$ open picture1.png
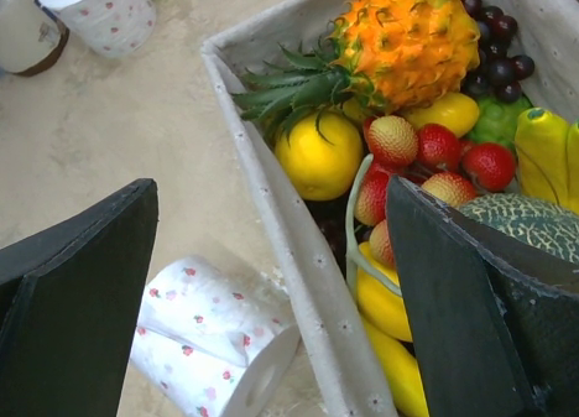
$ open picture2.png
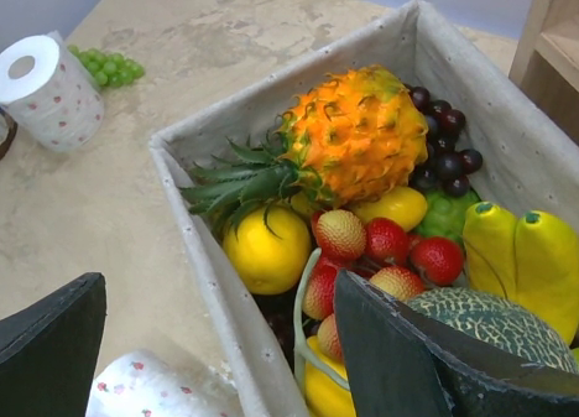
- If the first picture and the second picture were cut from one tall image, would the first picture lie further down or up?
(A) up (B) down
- (B) down
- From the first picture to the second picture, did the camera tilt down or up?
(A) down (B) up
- (B) up
